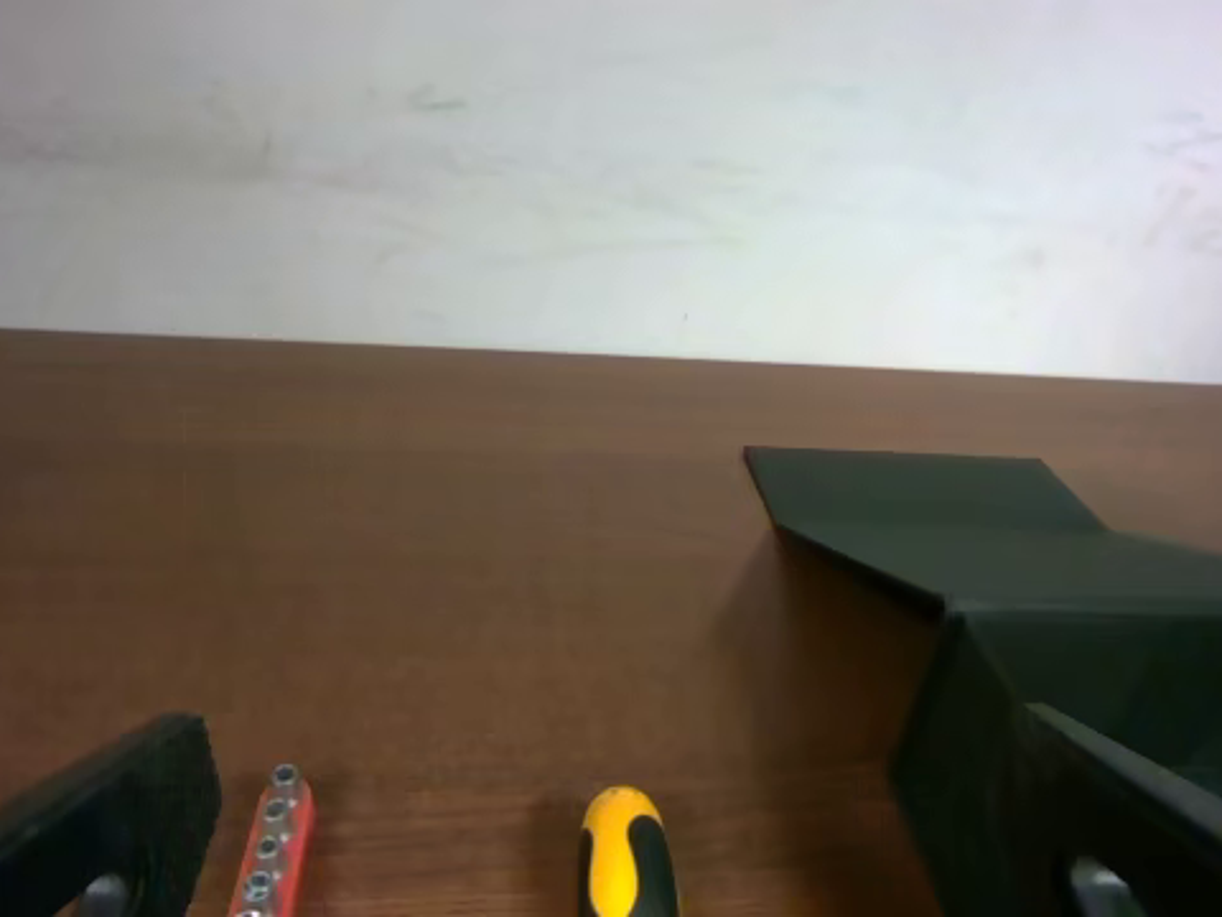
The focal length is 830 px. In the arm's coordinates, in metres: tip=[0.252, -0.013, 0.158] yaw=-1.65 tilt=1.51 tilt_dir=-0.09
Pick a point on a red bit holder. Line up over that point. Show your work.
Red bit holder: at (283, 826)
Where the gripper would land: below the image
Gap right in the image ≈ -0.085 m
Gap up in the image ≈ 0.099 m
Image right, in the arm's axes = (cos(yaw), sin(yaw)) = (cos(-1.65), sin(-1.65)) = (-0.079, -0.997)
Image up, in the arm's axes = (-sin(yaw), cos(yaw)) = (0.997, -0.079)
Move = gap right × image right + gap up × image up = -0.085 × (-0.079, -0.997) + 0.099 × (0.997, -0.079) = (0.105, 0.077) m
Goal = tip + move = (0.252, -0.013) + (0.105, 0.077) = (0.357, 0.064) m
Distance to move = √(0.105² + 0.077²) = 0.130 m
Already lined up (within 0.02 m)? 0.130 ≥ 0.02, so no
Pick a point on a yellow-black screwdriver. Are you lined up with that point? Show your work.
Yellow-black screwdriver: at (627, 877)
Where the gripper would land: below the image
Gap right in the image ≈ 0.020 m
Gap up in the image ≈ 0.079 m
Image right, in the arm's axes = (cos(yaw), sin(yaw)) = (cos(-1.65), sin(-1.65)) = (-0.079, -0.997)
Image up, in the arm's axes = (-sin(yaw), cos(yaw)) = (0.997, -0.079)
Move = gap right × image right + gap up × image up = 0.020 × (-0.079, -0.997) + 0.079 × (0.997, -0.079) = (0.077, -0.026) m
Goal = tip + move = (0.252, -0.013) + (0.077, -0.026) = (0.329, -0.039) m
Distance to move = √(0.077² + (-0.026)²) = 0.081 m
Lined up (within 0.02 m)? 0.081 ≥ 0.02, so no
